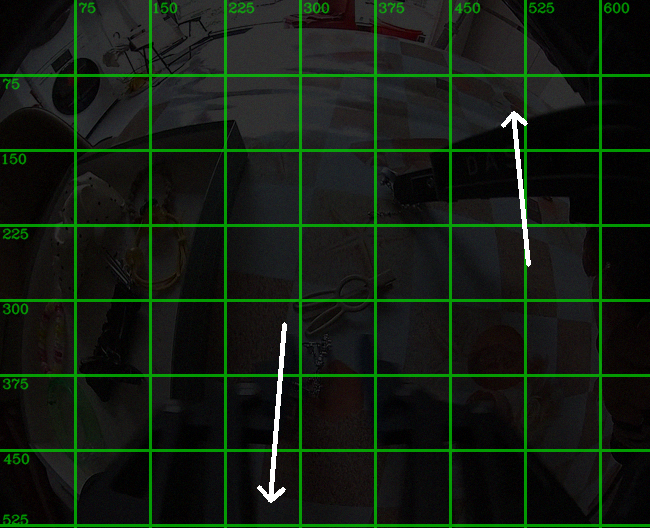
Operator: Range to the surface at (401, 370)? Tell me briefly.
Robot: It's 12.3 cm away.
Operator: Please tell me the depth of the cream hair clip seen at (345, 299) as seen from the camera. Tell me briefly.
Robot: I'd estimate 13.1 cm.
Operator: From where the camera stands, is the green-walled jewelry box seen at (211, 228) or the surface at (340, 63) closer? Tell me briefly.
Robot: The closer one is the green-walled jewelry box seen at (211, 228).
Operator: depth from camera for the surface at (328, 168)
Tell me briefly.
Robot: Approximately 16.1 cm.
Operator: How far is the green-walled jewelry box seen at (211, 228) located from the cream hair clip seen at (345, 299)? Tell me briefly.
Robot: The distance is about 8.2 cm.
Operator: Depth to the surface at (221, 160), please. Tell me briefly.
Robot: I'd estimate 12.2 cm.
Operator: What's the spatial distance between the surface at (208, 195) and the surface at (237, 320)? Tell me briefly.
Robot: 6.9 cm or so.
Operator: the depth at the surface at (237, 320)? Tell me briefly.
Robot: Maybe 13.0 cm.
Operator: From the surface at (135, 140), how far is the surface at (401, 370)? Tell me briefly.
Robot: About 25.0 cm apart.
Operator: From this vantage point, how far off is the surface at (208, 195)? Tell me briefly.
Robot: 11.5 cm from the camera.
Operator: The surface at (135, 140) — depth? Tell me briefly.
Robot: Looks like 13.3 cm.
